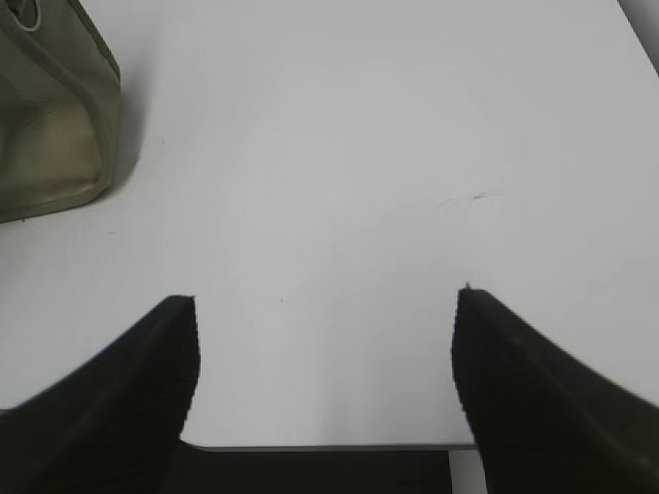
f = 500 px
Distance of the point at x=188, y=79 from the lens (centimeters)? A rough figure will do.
about 49 cm

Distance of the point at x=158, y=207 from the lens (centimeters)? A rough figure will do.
about 41 cm

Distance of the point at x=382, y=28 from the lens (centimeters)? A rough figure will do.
about 50 cm

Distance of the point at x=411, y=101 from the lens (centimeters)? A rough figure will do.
about 45 cm

